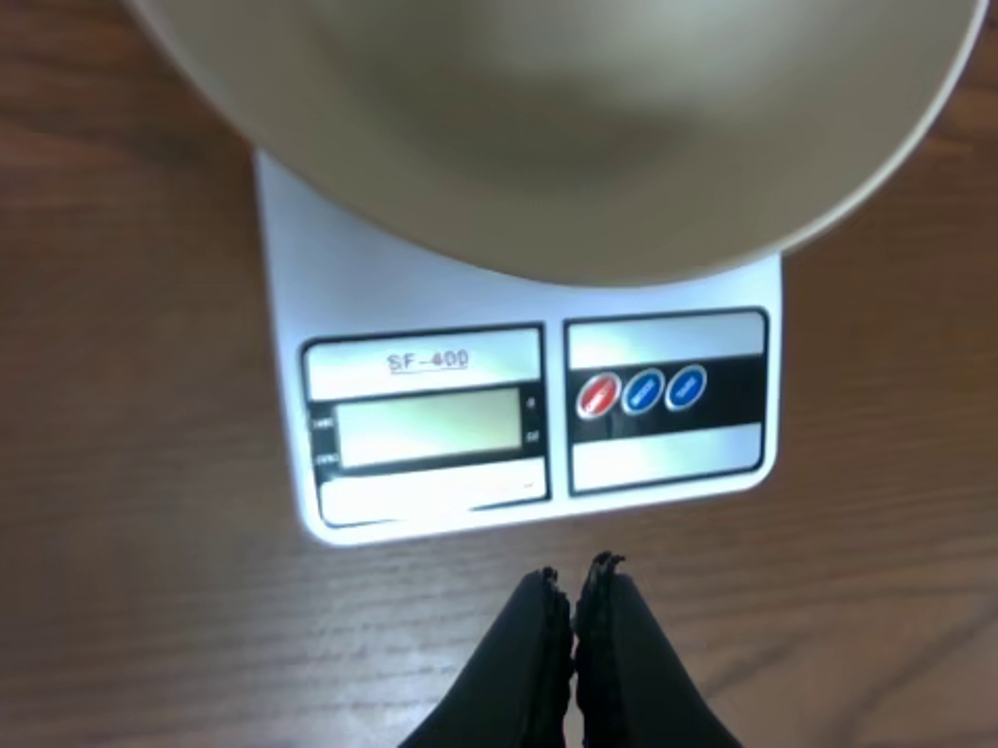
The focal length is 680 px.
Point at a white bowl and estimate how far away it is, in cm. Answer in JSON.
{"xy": [589, 142], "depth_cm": 17.7}
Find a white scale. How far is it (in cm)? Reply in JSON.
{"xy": [502, 402], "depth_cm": 19.9}
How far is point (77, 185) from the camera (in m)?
0.182
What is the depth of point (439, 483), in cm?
19.9
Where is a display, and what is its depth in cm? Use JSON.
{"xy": [423, 426], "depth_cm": 19.4}
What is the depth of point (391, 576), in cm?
21.3
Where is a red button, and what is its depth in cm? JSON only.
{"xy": [599, 393], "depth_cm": 20.7}
